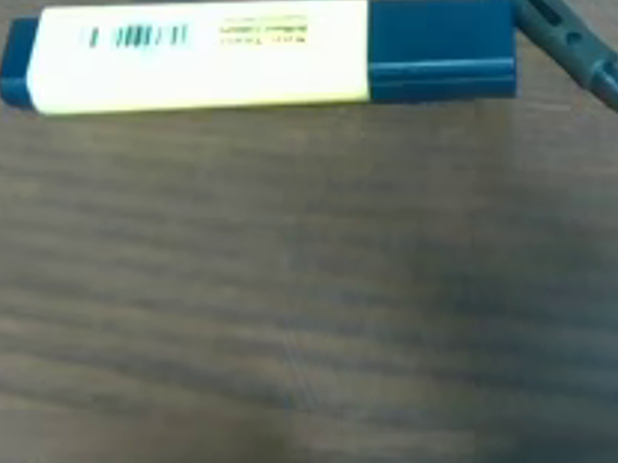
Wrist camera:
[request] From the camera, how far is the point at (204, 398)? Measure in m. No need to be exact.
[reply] 0.20 meters
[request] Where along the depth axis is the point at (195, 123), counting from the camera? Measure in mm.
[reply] 230 millimeters
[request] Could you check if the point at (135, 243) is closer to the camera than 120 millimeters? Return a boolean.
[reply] false
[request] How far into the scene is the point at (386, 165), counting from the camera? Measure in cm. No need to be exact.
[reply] 22 centimeters
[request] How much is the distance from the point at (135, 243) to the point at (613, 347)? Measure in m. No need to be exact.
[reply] 0.10 meters
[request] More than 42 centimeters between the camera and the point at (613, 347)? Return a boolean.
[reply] false
